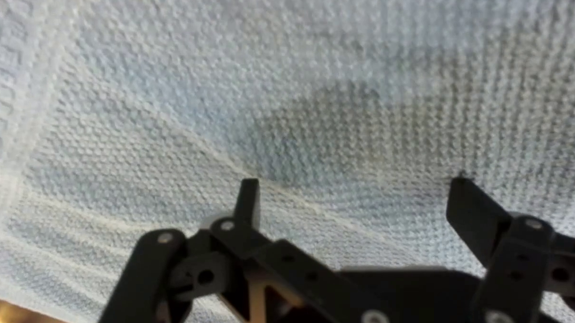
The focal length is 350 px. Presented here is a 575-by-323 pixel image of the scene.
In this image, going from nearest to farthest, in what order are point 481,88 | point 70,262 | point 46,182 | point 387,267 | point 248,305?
point 248,305, point 481,88, point 46,182, point 387,267, point 70,262

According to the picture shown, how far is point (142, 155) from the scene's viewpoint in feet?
0.539

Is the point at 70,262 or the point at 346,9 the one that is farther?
the point at 70,262

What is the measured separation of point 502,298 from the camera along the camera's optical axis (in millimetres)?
74

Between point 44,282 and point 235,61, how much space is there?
24.6 centimetres

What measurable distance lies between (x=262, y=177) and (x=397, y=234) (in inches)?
3.09

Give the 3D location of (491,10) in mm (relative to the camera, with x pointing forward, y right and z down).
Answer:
(109, 64, -47)

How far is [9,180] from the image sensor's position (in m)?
0.186

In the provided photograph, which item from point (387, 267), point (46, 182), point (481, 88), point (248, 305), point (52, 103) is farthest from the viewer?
point (387, 267)

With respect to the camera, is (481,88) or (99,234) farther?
(99,234)

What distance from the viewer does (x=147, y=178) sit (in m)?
0.175

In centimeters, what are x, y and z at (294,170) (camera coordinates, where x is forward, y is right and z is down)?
(16.0, 0.3, 0.4)

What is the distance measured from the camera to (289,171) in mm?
161

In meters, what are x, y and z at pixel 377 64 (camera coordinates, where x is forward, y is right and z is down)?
(0.124, 0.032, -0.034)

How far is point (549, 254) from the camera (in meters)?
0.093

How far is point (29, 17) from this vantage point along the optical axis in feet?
0.407

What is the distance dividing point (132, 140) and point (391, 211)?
126 millimetres

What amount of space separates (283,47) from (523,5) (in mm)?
76

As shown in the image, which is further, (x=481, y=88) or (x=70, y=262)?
(x=70, y=262)

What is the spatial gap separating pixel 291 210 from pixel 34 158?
0.129 m

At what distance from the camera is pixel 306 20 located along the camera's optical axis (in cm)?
11.6

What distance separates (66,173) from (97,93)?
0.195 feet

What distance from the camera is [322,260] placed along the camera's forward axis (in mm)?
204
